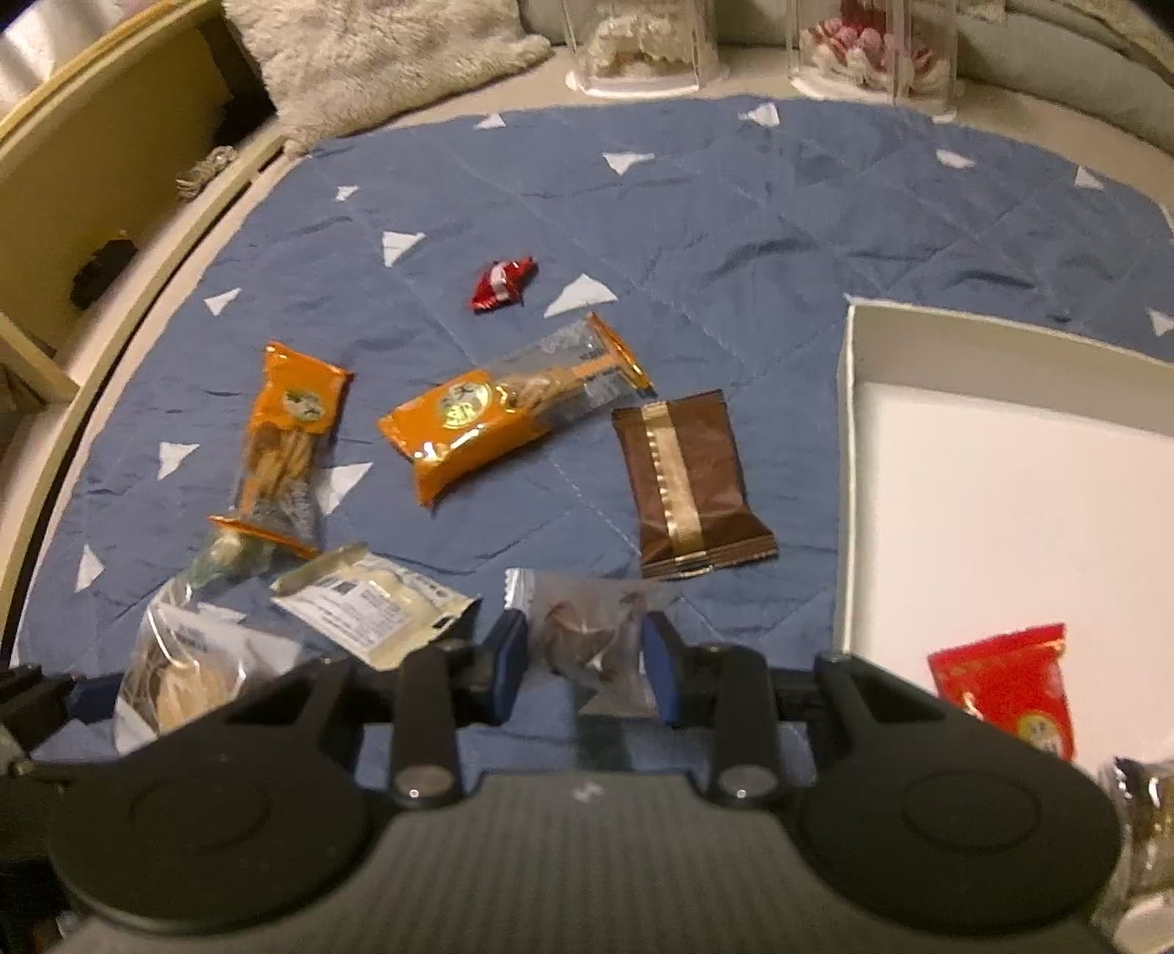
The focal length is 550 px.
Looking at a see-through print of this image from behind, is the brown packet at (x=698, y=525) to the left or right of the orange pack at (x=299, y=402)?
left

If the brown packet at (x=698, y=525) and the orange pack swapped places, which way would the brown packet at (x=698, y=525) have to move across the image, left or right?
left

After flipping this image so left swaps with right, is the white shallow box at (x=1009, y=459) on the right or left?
left

